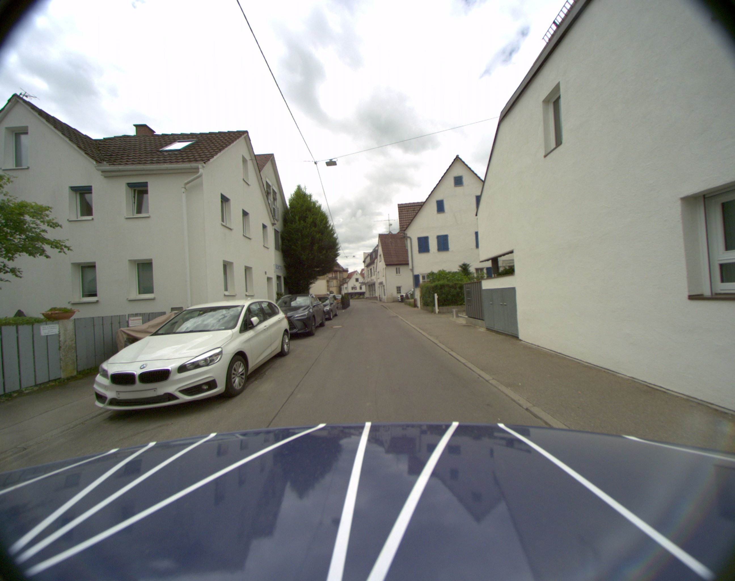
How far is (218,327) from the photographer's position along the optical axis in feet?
21.5

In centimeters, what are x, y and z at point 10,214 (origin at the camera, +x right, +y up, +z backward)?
(-753, 164, -541)

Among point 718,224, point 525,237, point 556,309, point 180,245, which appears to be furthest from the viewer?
point 180,245

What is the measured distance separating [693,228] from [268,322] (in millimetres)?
7182

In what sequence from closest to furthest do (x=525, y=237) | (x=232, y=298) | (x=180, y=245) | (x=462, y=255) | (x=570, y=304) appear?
1. (x=570, y=304)
2. (x=525, y=237)
3. (x=180, y=245)
4. (x=232, y=298)
5. (x=462, y=255)

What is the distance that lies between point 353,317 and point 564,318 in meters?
13.7

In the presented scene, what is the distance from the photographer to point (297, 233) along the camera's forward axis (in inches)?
778

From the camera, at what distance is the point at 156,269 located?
8122 millimetres

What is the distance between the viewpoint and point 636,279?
3397mm

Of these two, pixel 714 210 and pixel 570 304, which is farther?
pixel 570 304

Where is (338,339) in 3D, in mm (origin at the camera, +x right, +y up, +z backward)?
(-1118, -1678, -9421)

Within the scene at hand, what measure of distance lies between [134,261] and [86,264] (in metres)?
1.47

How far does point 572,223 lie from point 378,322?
33.2ft

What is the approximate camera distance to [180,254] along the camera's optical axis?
26.7 feet

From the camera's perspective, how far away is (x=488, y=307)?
312 inches

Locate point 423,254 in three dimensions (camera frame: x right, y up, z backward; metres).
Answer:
(4.37, 3.09, -20.78)

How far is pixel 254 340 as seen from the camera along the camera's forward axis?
506 cm

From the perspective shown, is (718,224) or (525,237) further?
(525,237)

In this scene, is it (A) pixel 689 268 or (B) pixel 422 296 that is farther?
(B) pixel 422 296

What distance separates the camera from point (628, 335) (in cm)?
356

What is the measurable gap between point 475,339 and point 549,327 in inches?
103

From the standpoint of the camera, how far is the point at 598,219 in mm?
3888

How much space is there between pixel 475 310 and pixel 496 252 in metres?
2.70
